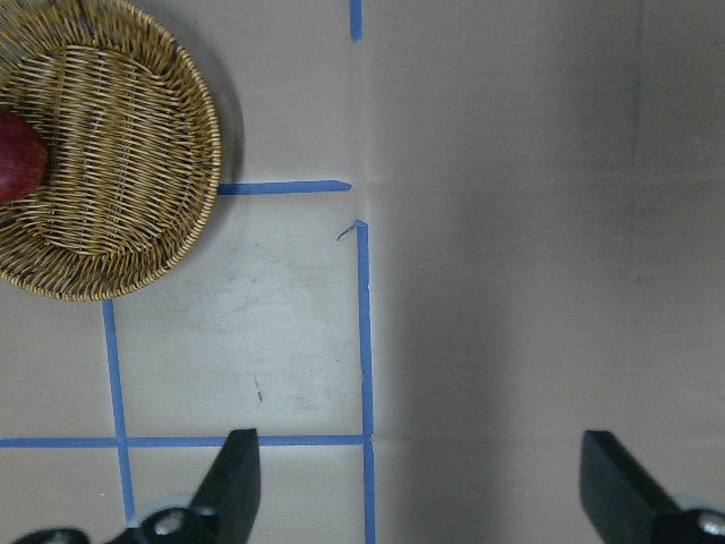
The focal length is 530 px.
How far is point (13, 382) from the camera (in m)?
0.50
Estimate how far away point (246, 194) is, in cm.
46.2
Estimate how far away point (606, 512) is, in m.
0.12
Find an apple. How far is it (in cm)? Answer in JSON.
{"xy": [24, 152], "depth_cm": 42.0}
